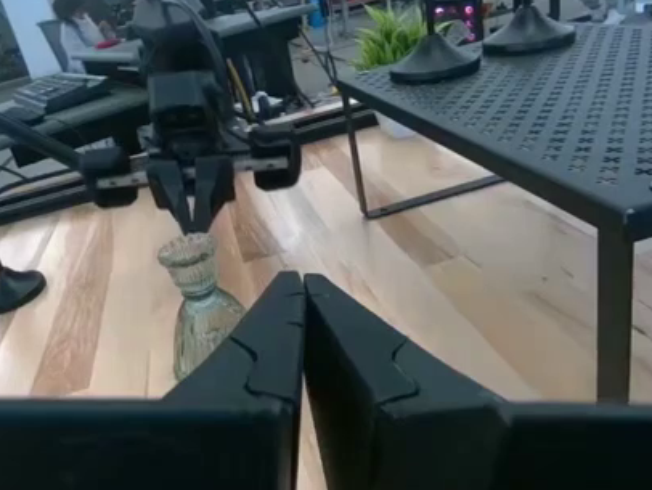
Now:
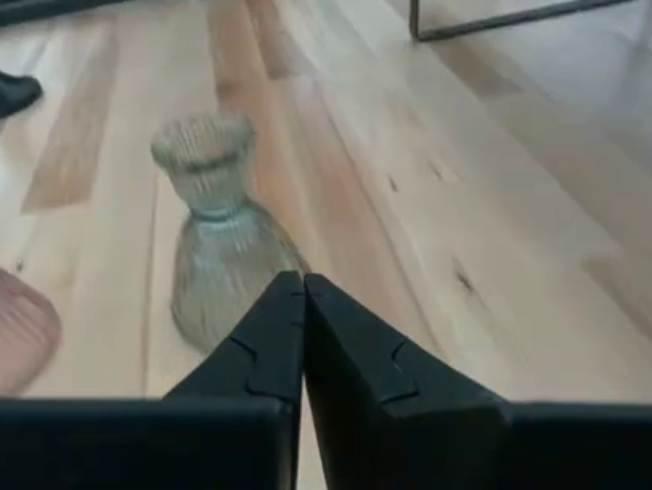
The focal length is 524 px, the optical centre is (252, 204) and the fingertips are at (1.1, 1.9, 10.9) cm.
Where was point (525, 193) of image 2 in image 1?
[458, 350]
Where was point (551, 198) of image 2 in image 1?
[479, 353]
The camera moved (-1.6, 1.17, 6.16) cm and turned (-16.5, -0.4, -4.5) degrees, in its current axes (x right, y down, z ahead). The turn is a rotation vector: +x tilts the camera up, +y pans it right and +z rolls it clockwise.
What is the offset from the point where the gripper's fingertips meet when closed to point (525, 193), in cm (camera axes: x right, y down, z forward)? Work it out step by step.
Same point in image 1: (458, 350)
Lens distortion: small
Without the rotation = (458, 350) rotated by (16.5, 0.4, 4.5) degrees = (448, 211)
Parallax in x = 448 - 525 = -77 px
Pixels from centre = 448 - 252 = 196 px
Depth = (focal length * move right - pixels from centre * move ahead) / parallax = (524 * (-1.6) - 196 * 6.16) / (-77) = (-838.4 - 1207.36) / (-77) = -2045.76 / (-77) = 26.6 cm
Right of the camera ~ 14.0 cm
Down from the camera ~ -0.5 cm
From the fingertips = (right, down, depth) - fingertips = (14.0, -0.5, 26.6) - (1.1, 1.9, 10.9) = (12.9, -2.4, 15.7) cm
Would the fingertips close on that exact spot? no
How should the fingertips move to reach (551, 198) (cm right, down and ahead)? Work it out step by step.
Same point in image 1: (479, 353)
Lens distortion: small
Without the rotation = (479, 353) rotated by (16.5, 0.4, 4.5) degrees = (467, 215)
Parallax in x = 467 - 551 = -84 px
Pixels from centre = 467 - 252 = 215 px
Depth = (focal length * move right - pixels from centre * move ahead) / parallax = (524 * (-1.6) - 215 * 6.16) / (-84) = (-838.4 - 1324.4) / (-84) = -2162.8 / (-84) = 25.7 cm
Right of the camera = (x - centre x) * depth / focal length = (551 - 252) * 25.7 / 524 = 14.7 cm
Down from the camera = (y - centre y) * depth / focal length = (198 - 204) * 25.7 / 524 = -0.3 cm
From the fingertips = (right, down, depth) - fingertips = (14.7, -0.3, 25.7) - (1.1, 1.9, 10.9) = (13.6, -2.2, 14.8) cm
Would the fingertips close on that exact spot? no
